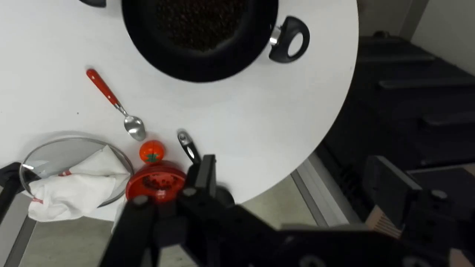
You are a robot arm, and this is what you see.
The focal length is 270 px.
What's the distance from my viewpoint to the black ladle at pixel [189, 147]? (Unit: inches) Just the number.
26.7
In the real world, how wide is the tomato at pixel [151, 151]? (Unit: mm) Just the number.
62
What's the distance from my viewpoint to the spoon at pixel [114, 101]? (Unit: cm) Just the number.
58.1
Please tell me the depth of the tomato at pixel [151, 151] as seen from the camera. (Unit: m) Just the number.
0.649
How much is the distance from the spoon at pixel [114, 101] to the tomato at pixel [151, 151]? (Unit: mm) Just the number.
142
